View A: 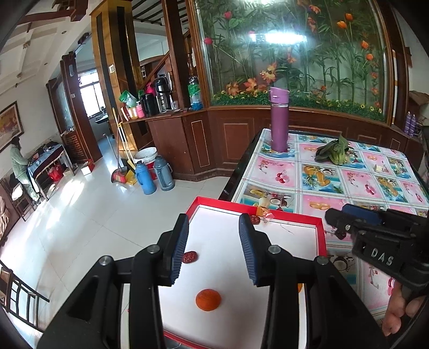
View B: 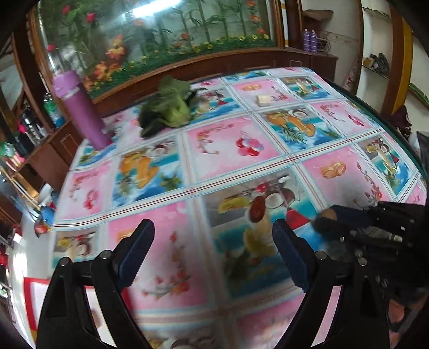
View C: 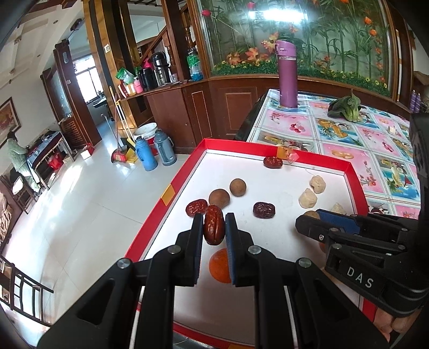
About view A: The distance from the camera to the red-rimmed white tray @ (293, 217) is 281 mm.
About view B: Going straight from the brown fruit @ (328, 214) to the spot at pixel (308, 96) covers 340 mm.
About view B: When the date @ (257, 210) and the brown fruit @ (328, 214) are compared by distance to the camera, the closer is the brown fruit.
